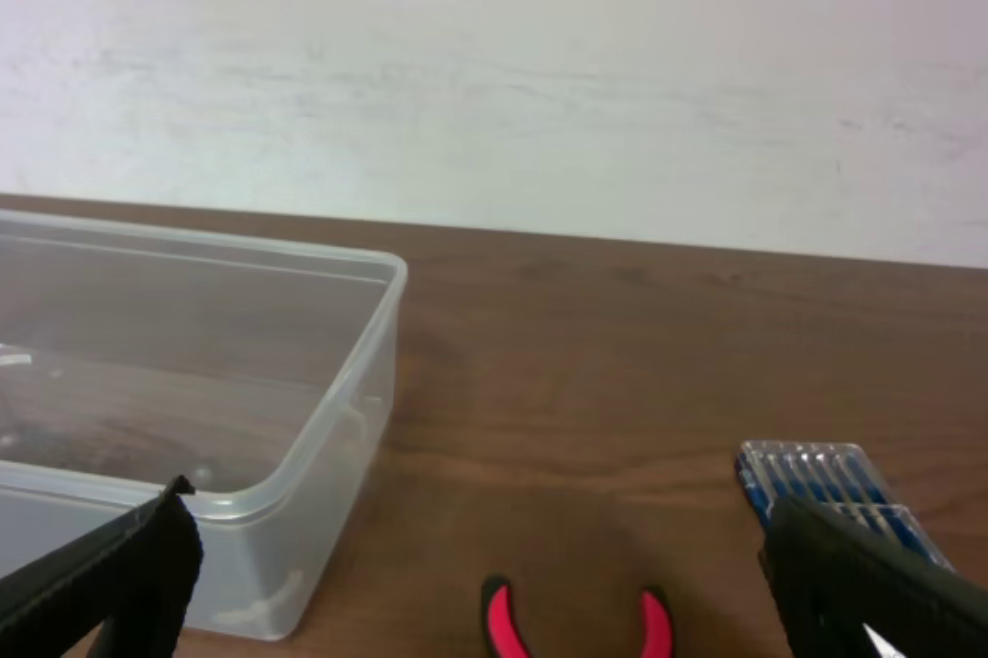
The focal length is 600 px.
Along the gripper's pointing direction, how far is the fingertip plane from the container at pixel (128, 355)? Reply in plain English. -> Approximately 27.2 centimeters.
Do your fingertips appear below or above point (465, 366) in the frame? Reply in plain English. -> The fingertips appear below point (465, 366) in the frame.
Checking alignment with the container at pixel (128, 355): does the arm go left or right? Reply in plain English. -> The container at pixel (128, 355)? left.
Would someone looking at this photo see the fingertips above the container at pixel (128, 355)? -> No.
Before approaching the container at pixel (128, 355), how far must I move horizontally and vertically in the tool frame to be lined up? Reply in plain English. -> It's 23.0 centimeters to the left and 10.8 centimeters down in the gripper's frame.
